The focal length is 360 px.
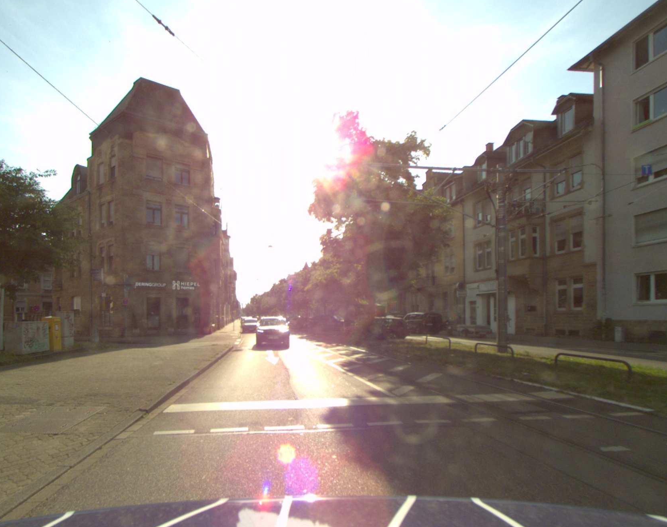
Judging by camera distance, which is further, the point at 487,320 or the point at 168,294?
the point at 487,320

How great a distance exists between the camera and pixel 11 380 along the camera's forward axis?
741cm

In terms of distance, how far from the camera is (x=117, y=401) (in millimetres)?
5956

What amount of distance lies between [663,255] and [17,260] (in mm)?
27984

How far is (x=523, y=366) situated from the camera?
1120 cm

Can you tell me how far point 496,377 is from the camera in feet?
31.0

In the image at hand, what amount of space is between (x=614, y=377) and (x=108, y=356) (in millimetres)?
15572

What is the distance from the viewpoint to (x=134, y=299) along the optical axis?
25771 millimetres

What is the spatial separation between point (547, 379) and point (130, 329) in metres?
26.1

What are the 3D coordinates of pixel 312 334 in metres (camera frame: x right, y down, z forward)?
(-2.02, 6.37, 31.71)

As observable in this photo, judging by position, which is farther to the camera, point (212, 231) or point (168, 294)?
point (212, 231)

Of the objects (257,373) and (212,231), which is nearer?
(257,373)

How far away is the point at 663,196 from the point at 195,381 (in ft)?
73.2

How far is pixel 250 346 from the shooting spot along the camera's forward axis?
1877cm

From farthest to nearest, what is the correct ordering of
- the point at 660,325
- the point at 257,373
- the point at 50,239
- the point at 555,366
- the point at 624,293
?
the point at 624,293, the point at 660,325, the point at 50,239, the point at 555,366, the point at 257,373

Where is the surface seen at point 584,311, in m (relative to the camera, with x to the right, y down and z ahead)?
(14.05, 2.92, 22.49)

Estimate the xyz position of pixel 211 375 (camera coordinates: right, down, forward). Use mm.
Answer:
(-3409, 3093, 9493)

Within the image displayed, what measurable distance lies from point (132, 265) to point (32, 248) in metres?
14.6

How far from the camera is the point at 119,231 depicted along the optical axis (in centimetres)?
2617

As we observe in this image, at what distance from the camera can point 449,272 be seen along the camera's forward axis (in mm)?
36195

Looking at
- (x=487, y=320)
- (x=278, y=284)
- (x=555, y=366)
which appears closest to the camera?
(x=555, y=366)

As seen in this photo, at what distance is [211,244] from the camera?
1215 inches

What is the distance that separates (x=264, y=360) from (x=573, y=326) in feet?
63.8
